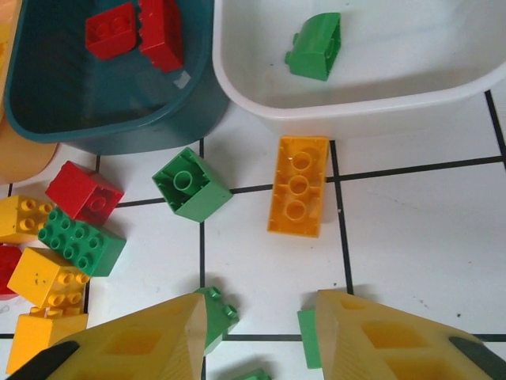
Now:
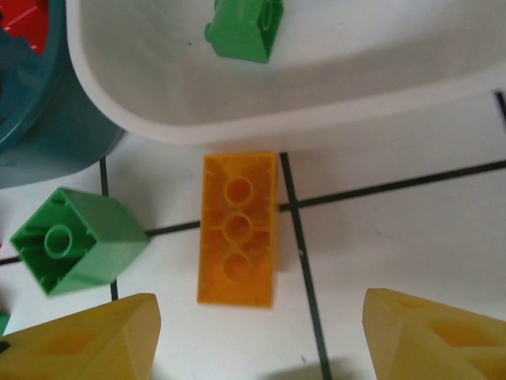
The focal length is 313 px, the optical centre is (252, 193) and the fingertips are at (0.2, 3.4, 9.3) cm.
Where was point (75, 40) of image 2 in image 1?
[218, 51]
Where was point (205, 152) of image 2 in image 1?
[282, 133]
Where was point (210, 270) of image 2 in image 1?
[277, 211]
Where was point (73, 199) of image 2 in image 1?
[195, 155]
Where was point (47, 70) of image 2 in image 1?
[200, 70]
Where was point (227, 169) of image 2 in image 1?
[294, 147]
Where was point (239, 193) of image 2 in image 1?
[301, 163]
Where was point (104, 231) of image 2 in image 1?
[213, 177]
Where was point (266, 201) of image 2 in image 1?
[319, 169]
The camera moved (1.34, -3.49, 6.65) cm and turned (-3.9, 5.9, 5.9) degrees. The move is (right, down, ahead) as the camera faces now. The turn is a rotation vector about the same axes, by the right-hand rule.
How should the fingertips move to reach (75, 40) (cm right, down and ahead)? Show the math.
Match in image 1: (218, 51)
Lens distortion: small
Without the rotation = (218, 51) rotated by (3.9, -5.9, -5.9) degrees = (167, 28)
Shift in x = 167 − 75 = 92 px
Pixels from centre = 167 − 252 = -85 px
Depth = (focal length × move right − pixels from centre × move ahead) / shift = (313 × 1.34 − (-85) × 6.65) / 92 = (419.42 − (-565.25)) / 92 = 984.67 / 92 = 10.7 cm
Right of the camera = (x − centre x) × depth / focal length = (75 − 252) × 10.7 / 313 = -6.1 cm
Down from the camera = (y − centre y) × depth / focal length = (40 − 193) × 10.7 / 313 = -5.2 cm
Offset = (right, down, depth) − fingertips = (-6.1, -5.2, 10.7) − (0.2, 3.4, 9.3) = (-6.3, -8.6, 1.4) cm
If I closed now, would that point be between the fingertips? no
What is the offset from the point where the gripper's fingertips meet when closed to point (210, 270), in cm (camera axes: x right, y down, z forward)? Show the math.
Match in image 1: (277, 211)
Lens distortion: small
Without the rotation = (277, 211) rotated by (3.9, -5.9, -5.9) degrees = (245, 189)
Shift in y = 189 − 270 = -81 px
Pixels from centre = 189 − 193 = -4 px
Depth = (focal length × move down − pixels from centre × move ahead) / shift = (313 × (-3.49) − (-4) × 6.65) / (-81) = (-1092.37 − (-26.6)) / (-81) = -1065.77 / (-81) = 13.2 cm
Right of the camera = (x − centre x) × depth / focal length = (210 − 252) × 13.2 / 313 = -1.8 cm
Down from the camera = (y − centre y) × depth / focal length = (270 − 193) × 13.2 / 313 = 3.2 cm
Offset = (right, down, depth) − fingertips = (-1.8, 3.2, 13.2) − (0.2, 3.4, 9.3) = (-2.0, -0.2, 3.9) cm
If I closed now, would that point be between the fingertips? no
